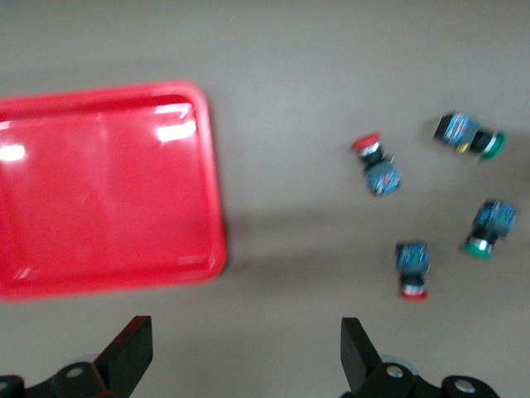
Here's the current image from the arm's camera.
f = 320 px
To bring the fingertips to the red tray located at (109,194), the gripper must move 211 millimeters left, 49 millimeters up and 287 millimeters forward.
